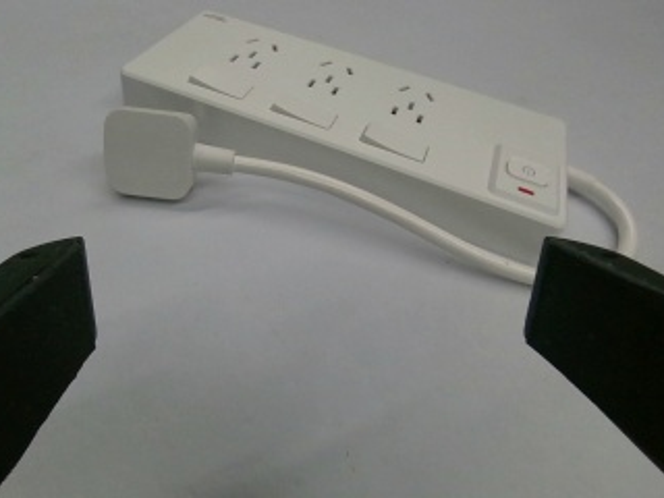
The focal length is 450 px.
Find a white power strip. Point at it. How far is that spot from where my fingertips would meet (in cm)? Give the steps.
Where the fingertips would meet: at (320, 257), depth ≈ 11.2 cm
White power strip: at (453, 152), depth ≈ 20.2 cm
Forward = object depth - fingertip depth = 20.2 - 11.2 = 9.0 cm
Right of the fingertips ≈ 6.8 cm
Down from the fingertips ≈ -4.6 cm
Straight-line distance = √(forward² + right² + down²) = √(9.0² + 6.8² + (-4.6)²) = 12.2 cm
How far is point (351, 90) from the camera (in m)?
0.226
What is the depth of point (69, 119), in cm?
22.8
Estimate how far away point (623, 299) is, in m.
0.072
